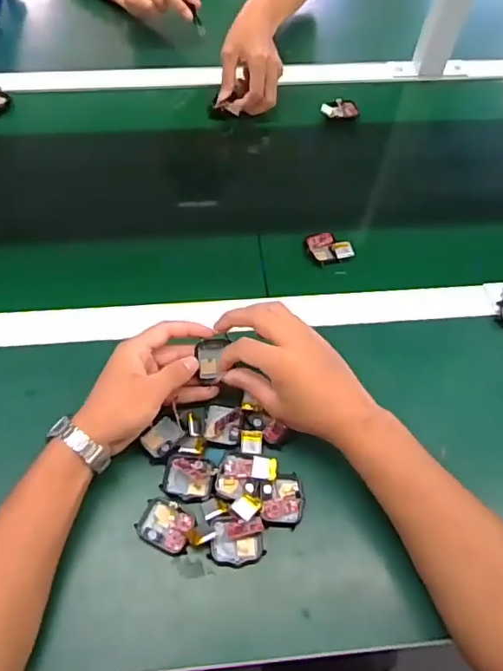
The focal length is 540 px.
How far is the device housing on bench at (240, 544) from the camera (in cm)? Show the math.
Opposite edges: (209, 543), (263, 543)
Actual span: about 4.5 cm
Span in pixels = 263 - 209 = 54 px
Depth = focal length * actual span / span in pixels = 540 * 4.5 / 54 = 45.0 cm
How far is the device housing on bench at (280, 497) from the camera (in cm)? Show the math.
Opposite edges: (282, 474), (282, 526)
Actual span: about 4.6 cm
Span in pixels = 526 - 474 = 52 px
Depth = focal length * actual span / span in pixels = 540 * 4.6 / 52 = 47.8 cm
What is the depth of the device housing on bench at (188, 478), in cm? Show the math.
Opposite edges: (162, 478), (214, 478)
Actual span: about 4.5 cm
Span in pixels = 214 - 162 = 52 px
Depth = focal length * actual span / span in pixels = 540 * 4.5 / 52 = 46.7 cm
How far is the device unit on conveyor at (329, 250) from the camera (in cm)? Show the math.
Opposite edges: (305, 249), (353, 249)
Actual span: about 5.6 cm
Span in pixels = 353 - 305 = 48 px
Depth = focal length * actual span / span in pixels = 540 * 5.6 / 48 = 63.0 cm
